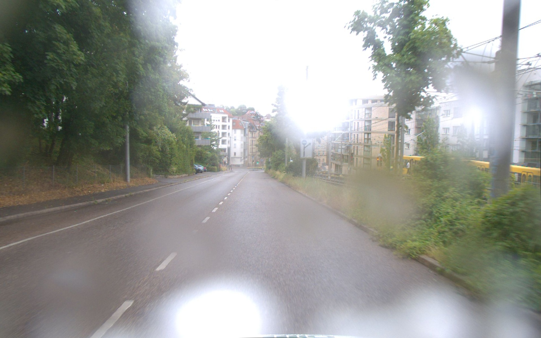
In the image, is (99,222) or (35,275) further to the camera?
(99,222)

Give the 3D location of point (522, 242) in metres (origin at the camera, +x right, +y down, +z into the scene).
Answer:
(3.29, 0.97, 6.05)

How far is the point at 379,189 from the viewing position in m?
14.2

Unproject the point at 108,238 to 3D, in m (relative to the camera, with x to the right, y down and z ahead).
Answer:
(-3.51, 1.45, 9.58)

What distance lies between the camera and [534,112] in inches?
1964

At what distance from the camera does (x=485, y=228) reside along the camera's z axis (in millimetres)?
7466

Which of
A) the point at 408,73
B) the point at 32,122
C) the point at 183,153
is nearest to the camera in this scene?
the point at 408,73

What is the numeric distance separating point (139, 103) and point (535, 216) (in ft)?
62.8

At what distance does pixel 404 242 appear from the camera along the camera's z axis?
869cm

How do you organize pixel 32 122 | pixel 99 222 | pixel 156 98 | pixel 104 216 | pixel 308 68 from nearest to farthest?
1. pixel 99 222
2. pixel 104 216
3. pixel 32 122
4. pixel 156 98
5. pixel 308 68

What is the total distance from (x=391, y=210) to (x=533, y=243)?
20.1 feet

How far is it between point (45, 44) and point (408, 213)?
1223cm

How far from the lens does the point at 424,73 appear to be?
11.9 meters

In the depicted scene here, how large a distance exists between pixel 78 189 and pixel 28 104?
18.4 ft

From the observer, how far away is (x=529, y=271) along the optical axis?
17.2 ft

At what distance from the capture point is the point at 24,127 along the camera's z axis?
18.0 metres

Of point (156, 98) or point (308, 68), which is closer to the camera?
point (156, 98)

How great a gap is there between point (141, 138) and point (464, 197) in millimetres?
27578

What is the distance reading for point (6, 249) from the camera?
8370mm

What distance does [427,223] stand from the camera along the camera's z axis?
30.0ft

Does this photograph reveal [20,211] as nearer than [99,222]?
No

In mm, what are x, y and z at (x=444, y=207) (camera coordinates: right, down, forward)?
(3331, 768, 8957)

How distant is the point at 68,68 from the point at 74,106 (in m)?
8.25
